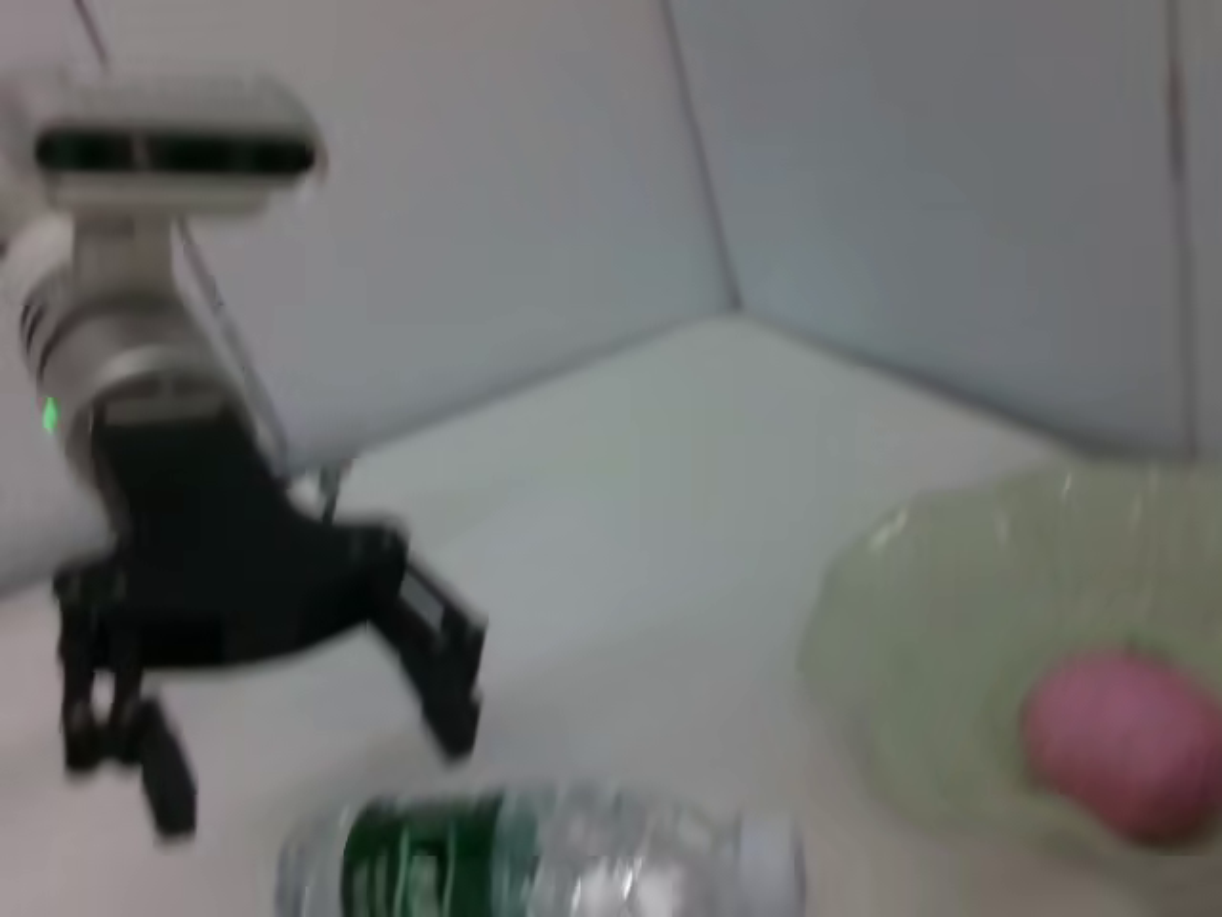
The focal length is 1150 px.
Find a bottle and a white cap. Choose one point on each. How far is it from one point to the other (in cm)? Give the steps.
Bottle: pixel (583, 849), depth ≈ 38.6 cm
White cap: pixel (770, 854), depth ≈ 38.1 cm
Gap in the image plane ≈ 6.1 cm
Depth gap = 38.6 − 38.1 = 0.5 cm
Straight-line distance = √(gap in the image plane² + depth gap²) = √(6.1² + 0.5²) = 6.1 cm
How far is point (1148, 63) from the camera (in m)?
0.491
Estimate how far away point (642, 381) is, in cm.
83.2
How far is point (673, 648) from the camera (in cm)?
54.3
